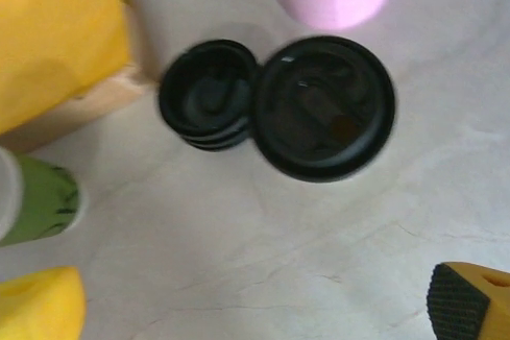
**An arrow drawn on the photo from the loose black lid at pixel <208, 93> to the round black lid at pixel <323, 106> points which way horizontally, left or right?**
Right

**If a detector's box for the loose black lid at pixel <208, 93> landed squarely on the round black lid at pixel <323, 106>, is the box displaced to the left or right of where it belongs?**
Right

**If pixel size alone were used to judge real size, would that method overestimate or underestimate the round black lid at pixel <323, 106> relative to the loose black lid at pixel <208, 93>?**
Overestimate

